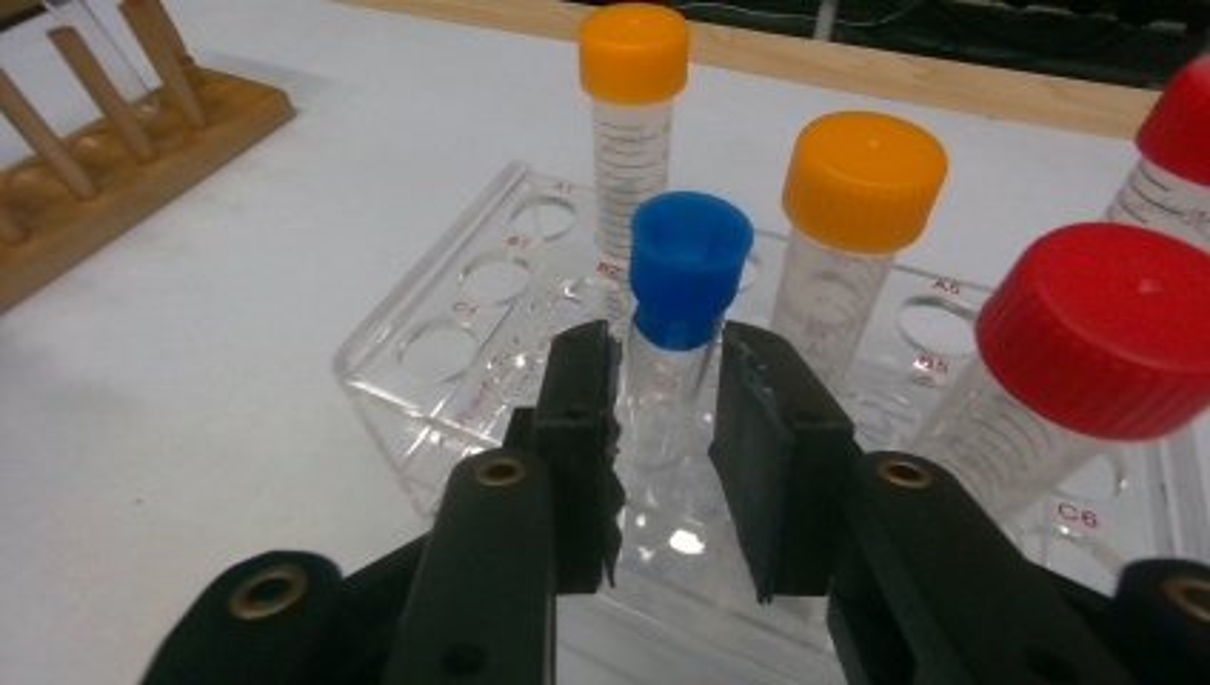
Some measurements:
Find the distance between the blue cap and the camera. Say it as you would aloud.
seven centimetres

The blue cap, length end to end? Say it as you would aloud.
two centimetres

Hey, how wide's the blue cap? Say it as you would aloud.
one centimetre

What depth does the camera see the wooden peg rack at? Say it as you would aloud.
twenty-five centimetres

